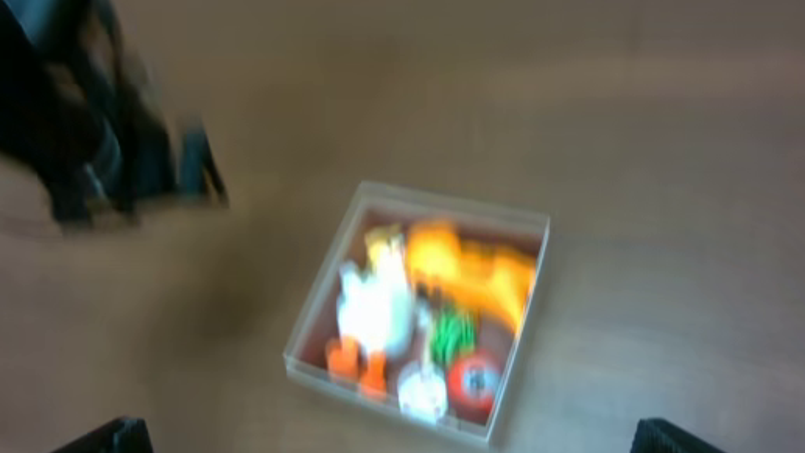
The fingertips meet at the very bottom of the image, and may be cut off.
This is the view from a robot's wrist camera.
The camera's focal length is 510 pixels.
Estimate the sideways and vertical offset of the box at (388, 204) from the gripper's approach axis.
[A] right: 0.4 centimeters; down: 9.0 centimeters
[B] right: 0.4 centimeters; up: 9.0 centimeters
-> A
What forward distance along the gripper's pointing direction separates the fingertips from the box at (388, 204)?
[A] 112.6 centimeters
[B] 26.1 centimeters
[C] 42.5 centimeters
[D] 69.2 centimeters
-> C
